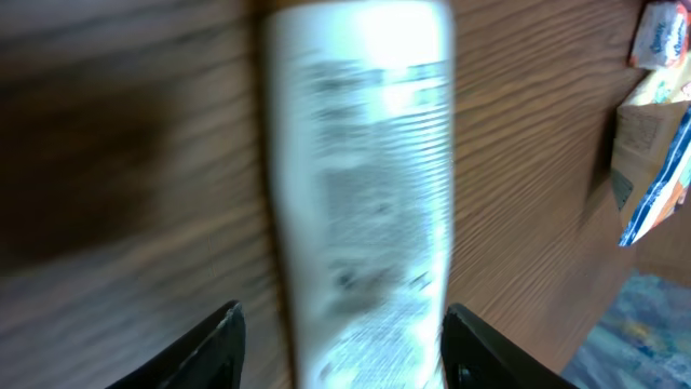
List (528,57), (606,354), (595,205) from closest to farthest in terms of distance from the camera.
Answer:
(528,57), (595,205), (606,354)

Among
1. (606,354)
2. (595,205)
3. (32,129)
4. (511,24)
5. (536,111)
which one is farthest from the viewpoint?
(606,354)

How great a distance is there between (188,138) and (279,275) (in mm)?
66

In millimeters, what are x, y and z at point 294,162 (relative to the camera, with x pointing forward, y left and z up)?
(121, 17, 10)

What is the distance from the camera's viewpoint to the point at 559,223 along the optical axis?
34.0cm

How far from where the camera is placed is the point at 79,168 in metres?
0.094

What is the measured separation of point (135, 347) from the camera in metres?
0.115

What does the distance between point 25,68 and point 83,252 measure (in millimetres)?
50

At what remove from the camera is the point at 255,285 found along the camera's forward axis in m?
0.139

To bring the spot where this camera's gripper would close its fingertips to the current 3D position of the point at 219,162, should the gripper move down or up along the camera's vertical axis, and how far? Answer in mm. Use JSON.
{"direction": "up", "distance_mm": 45}

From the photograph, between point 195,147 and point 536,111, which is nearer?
point 195,147

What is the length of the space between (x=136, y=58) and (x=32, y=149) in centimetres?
3.5

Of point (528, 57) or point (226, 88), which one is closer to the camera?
point (226, 88)

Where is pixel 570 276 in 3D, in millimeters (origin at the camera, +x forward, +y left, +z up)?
(408, -268, -97)

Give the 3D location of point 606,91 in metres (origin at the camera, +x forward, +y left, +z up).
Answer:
(0.328, -0.250, 0.096)

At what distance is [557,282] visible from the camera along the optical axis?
38.5cm

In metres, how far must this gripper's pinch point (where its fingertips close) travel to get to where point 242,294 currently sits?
0.057

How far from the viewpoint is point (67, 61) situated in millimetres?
87

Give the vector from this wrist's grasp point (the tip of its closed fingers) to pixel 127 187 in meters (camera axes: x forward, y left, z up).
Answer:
(0.008, 0.063, 0.036)

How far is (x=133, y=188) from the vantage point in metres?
0.104

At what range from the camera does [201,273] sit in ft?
0.406

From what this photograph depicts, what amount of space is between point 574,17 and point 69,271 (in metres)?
0.329

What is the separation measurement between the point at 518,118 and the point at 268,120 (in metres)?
0.188

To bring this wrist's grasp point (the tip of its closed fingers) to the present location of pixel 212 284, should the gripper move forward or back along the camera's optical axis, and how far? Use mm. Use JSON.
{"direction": "forward", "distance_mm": 32}

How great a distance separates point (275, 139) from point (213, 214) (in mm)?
34

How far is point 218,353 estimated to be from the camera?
75mm

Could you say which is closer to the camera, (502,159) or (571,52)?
(502,159)
